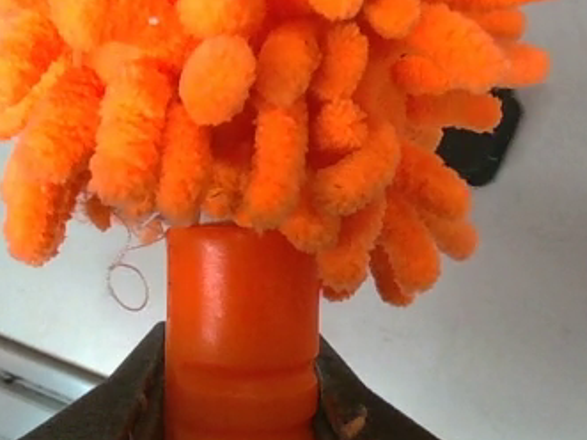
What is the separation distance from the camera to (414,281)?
0.112m

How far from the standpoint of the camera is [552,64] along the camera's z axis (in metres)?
0.277

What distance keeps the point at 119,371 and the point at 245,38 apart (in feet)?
0.188

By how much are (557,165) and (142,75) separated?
0.213 meters

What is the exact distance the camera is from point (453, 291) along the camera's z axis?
27.3 cm

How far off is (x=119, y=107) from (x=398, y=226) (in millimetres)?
47

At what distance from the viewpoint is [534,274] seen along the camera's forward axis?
0.266 meters

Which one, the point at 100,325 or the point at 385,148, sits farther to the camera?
the point at 100,325

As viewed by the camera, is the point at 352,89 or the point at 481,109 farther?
the point at 481,109

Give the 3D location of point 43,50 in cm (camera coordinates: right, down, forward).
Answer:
(-3.4, -2.3, 9.5)

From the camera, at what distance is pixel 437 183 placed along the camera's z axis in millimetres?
112

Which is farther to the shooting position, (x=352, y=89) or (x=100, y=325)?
(x=100, y=325)

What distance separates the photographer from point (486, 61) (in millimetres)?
103

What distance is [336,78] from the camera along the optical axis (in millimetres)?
96

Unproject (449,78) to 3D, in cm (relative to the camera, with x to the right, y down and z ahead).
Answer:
(2.3, -2.0, 10.6)

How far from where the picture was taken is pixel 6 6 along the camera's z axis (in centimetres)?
9.2

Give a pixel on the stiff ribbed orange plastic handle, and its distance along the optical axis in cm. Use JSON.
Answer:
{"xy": [240, 325], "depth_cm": 10.4}
